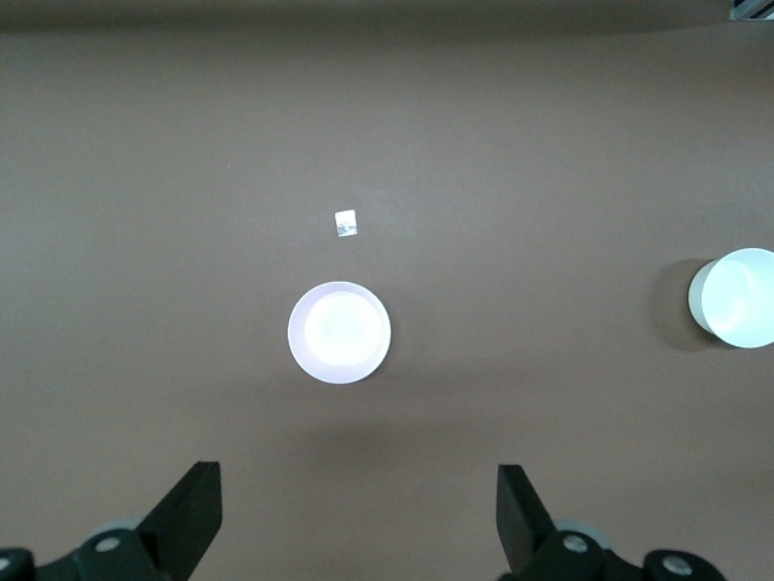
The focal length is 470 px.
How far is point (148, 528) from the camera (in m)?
0.114
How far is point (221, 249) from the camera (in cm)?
58.2
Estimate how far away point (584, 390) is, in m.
0.594
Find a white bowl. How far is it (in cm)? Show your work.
Position in the image: (340, 321)
Edges: (288, 332), (390, 332)
Span in the image = 390 - 288 = 102 px
Real span ≈ 12.2 cm
Depth = focal length × real span / span in the image = 470 × 12.2 / 102 = 56.2 cm
